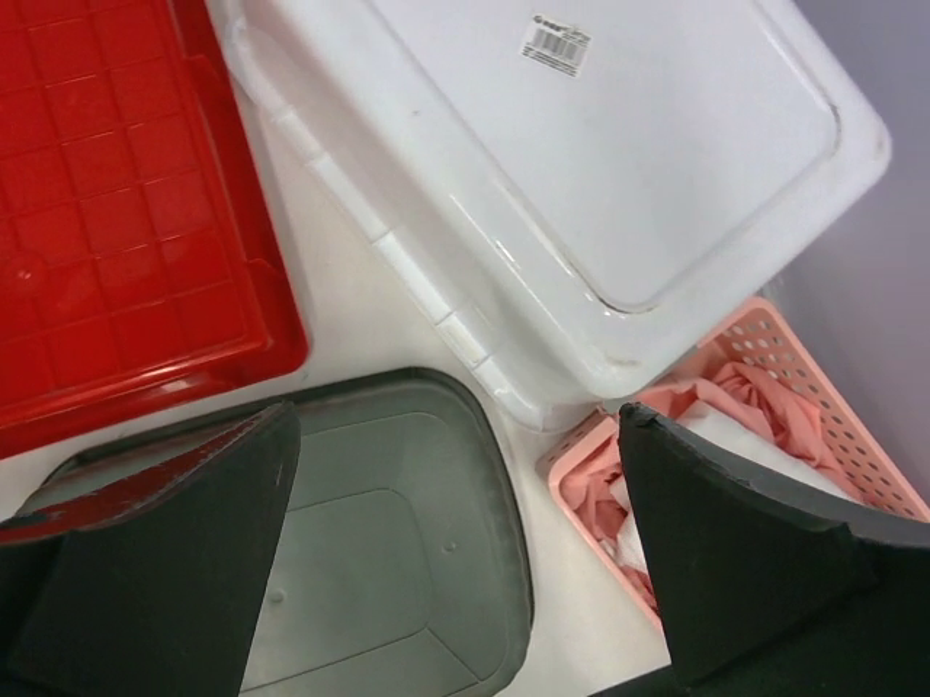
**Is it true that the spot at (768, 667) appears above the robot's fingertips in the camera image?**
no

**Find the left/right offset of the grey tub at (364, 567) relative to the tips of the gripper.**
6.5 centimetres to the left

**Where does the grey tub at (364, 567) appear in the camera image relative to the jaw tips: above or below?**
below

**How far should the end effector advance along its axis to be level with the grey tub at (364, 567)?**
4.4 centimetres

